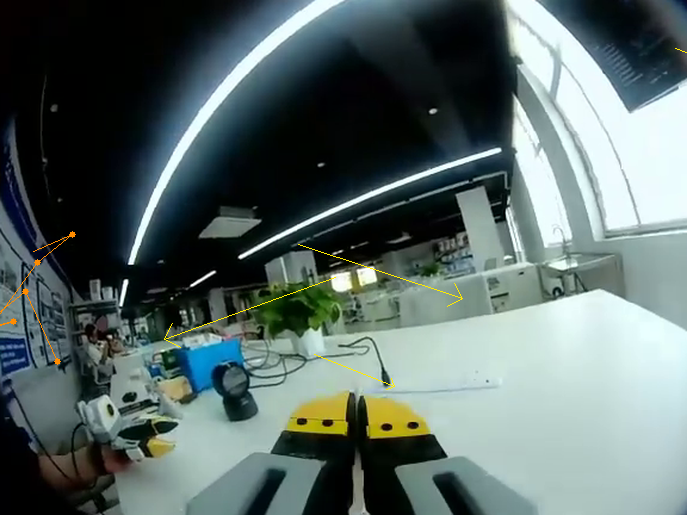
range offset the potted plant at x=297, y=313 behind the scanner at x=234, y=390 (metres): 0.49
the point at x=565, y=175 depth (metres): 1.42
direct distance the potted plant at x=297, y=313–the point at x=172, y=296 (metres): 6.53
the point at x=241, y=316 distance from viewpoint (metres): 5.30
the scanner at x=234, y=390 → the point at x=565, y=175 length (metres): 2.48
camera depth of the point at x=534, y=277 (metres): 2.10
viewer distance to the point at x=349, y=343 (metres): 1.08
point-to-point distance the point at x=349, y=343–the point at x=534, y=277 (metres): 2.22
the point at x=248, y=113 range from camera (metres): 2.12
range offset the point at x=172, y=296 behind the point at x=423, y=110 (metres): 3.17
